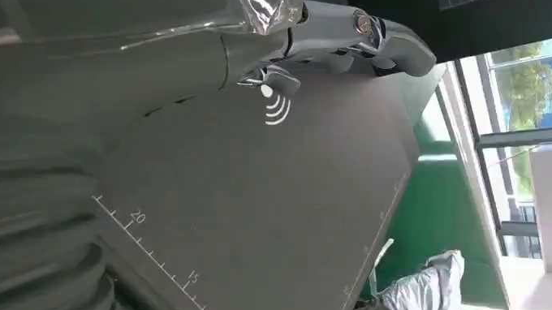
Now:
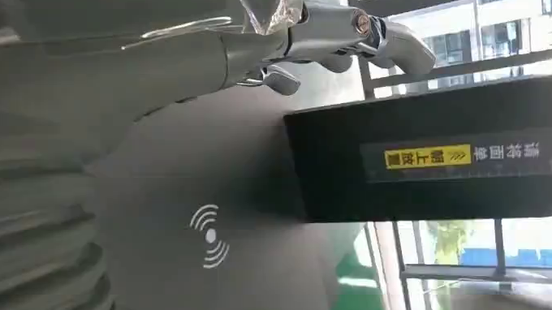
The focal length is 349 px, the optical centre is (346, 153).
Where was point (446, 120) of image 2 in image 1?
out of view
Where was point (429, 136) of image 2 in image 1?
out of view
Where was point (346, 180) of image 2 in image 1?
[414, 13]
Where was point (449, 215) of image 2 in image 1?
out of view
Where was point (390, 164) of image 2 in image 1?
out of view
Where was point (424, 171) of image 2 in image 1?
out of view
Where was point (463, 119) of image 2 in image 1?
out of view
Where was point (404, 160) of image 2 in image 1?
out of view
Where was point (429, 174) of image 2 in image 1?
out of view
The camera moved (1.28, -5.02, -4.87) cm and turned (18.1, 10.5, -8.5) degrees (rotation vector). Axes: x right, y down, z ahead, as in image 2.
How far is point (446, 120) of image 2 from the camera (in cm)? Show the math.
Match in image 1: out of view, so can't triangulate
Depth ≈ 36.1 cm
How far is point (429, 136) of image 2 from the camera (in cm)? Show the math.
Match in image 1: out of view, so can't triangulate
Depth ≈ 37.2 cm
